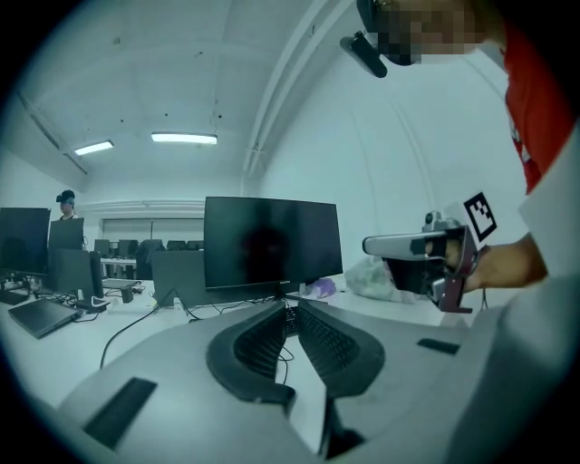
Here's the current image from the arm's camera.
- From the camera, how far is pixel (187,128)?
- 2.01 m
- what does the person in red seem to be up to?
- using a hand-held gripper device at a desk
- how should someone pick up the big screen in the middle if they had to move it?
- with both hands, by the frame
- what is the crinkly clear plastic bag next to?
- it's on the desk next to a small purple item.
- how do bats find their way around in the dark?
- most of them make high-pitched sounds and listen for the echoes.
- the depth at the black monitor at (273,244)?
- 0.56 m
